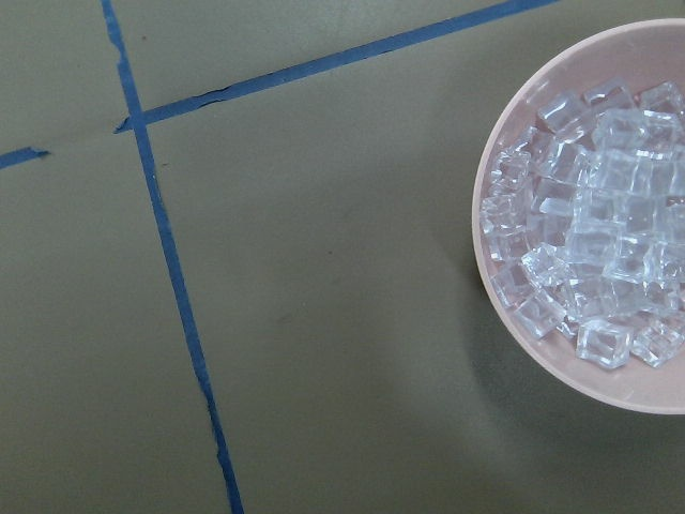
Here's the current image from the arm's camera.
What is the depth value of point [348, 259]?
359mm.
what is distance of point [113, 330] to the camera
372mm.
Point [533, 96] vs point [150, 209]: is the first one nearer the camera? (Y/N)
Y.
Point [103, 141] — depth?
371mm.
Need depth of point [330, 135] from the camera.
360mm.
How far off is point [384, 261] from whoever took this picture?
357mm.
